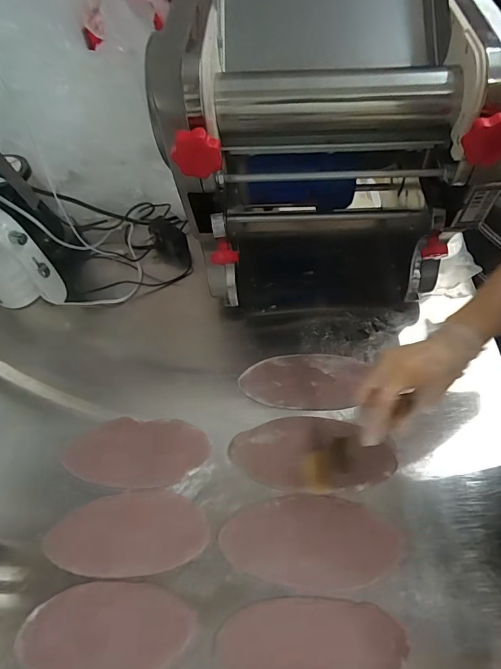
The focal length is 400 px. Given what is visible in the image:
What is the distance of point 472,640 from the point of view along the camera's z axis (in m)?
0.403

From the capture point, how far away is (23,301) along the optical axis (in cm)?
69.0

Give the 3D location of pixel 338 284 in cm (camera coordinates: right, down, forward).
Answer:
(15.5, -8.7, 68.4)

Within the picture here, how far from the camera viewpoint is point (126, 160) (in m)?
0.684

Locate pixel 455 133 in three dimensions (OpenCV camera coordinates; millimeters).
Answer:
(208, -204, 387)

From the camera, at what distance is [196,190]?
44.7cm

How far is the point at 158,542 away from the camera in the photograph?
1.580 ft

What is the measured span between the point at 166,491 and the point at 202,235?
322 mm

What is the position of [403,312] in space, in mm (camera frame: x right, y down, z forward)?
(244, -35, 619)

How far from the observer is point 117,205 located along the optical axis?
0.747 meters

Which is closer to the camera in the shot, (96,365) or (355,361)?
(355,361)

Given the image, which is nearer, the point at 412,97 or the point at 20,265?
the point at 412,97

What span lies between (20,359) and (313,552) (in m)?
0.657

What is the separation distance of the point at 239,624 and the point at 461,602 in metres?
0.237

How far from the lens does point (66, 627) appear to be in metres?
0.436

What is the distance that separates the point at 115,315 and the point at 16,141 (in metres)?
0.306

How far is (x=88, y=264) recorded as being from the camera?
0.739m

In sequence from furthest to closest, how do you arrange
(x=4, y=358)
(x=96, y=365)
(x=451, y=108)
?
1. (x=96, y=365)
2. (x=4, y=358)
3. (x=451, y=108)

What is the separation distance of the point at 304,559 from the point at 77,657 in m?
0.243

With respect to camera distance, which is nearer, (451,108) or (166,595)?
(451,108)

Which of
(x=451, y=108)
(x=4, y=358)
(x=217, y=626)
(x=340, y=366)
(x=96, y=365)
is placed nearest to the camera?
(x=451, y=108)

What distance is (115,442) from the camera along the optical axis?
1.774ft

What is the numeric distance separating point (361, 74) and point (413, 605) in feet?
1.804
